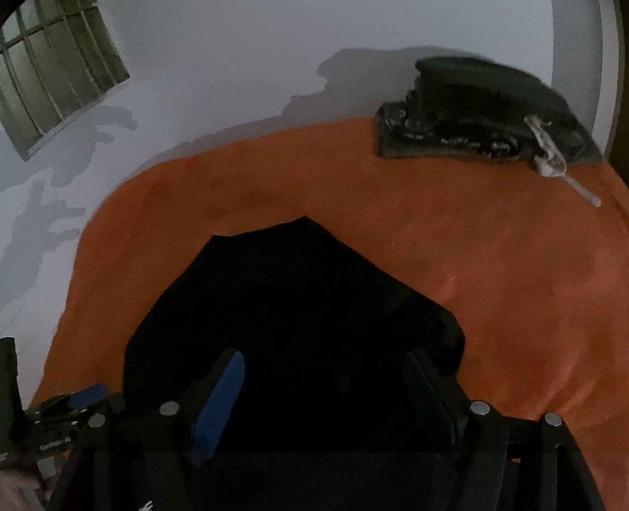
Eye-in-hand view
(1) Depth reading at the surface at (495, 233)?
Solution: 0.306 m.
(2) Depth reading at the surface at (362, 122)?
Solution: 0.603 m.
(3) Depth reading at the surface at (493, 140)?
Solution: 0.364 m.
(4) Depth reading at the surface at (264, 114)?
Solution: 0.848 m.
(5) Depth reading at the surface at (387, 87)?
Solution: 0.699 m.
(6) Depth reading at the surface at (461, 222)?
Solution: 0.333 m.
